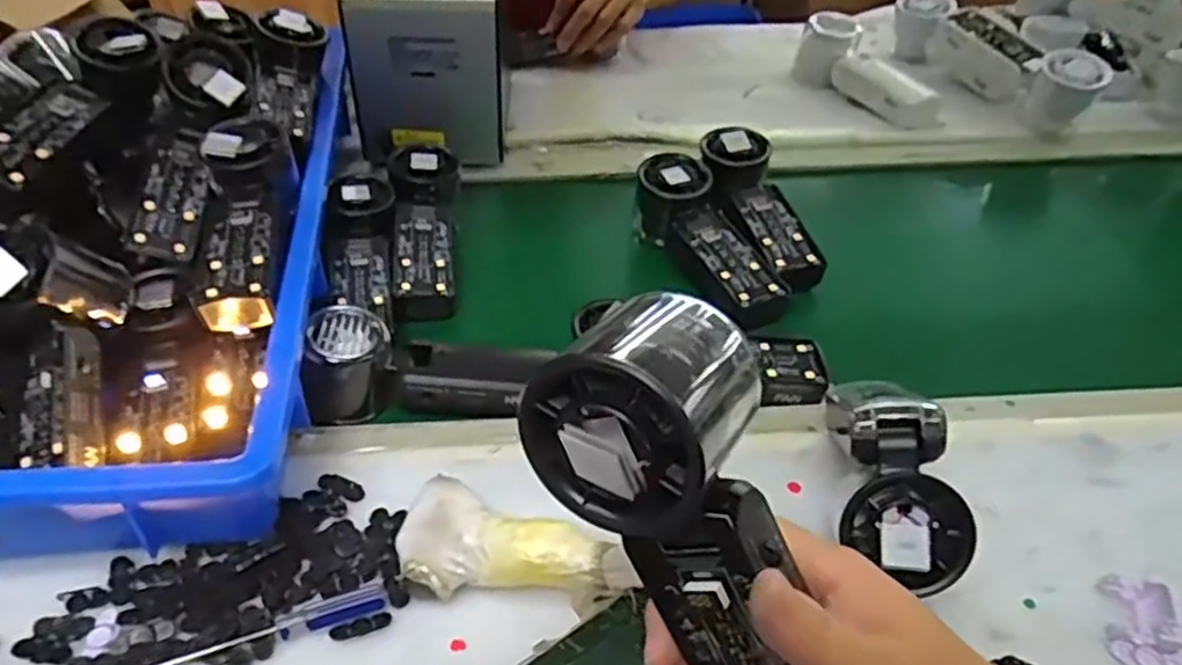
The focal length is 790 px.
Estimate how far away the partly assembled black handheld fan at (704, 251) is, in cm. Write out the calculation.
Endpoints: (645, 158), (760, 328)
True span ≈ 15.2 cm
Span in the image = √((760 − 645)² + (328 − 158)²) = 205 px
Depth = focal length × true span ÷ span in the image = 790 × 15.2 ÷ 205 = 58.6 cm
